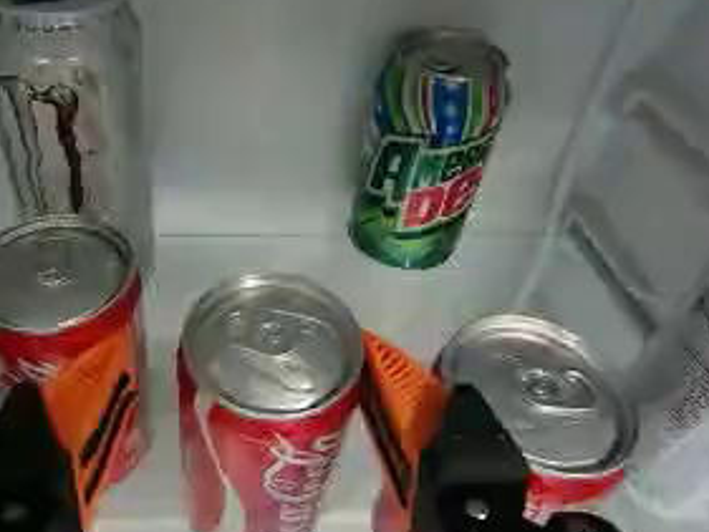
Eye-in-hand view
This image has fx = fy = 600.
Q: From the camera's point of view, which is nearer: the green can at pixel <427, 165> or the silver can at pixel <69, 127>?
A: The silver can is nearer.
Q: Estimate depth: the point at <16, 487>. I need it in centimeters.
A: Looks like 10.9 centimeters.
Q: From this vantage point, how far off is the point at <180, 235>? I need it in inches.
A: Looks like 14.4 inches.
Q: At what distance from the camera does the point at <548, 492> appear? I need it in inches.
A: The depth is 6.8 inches.
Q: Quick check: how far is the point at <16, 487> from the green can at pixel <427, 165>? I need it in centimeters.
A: Straight line: 24.4 centimeters.
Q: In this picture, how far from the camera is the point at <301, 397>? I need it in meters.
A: Around 0.158 meters.
